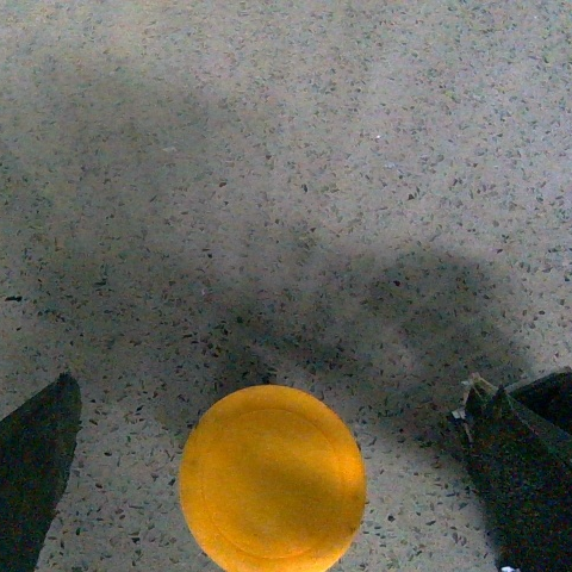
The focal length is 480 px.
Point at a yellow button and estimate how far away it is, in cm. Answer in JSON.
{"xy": [272, 482], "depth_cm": 8.8}
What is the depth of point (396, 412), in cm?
16.5
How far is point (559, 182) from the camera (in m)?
0.200
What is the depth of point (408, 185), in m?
0.203
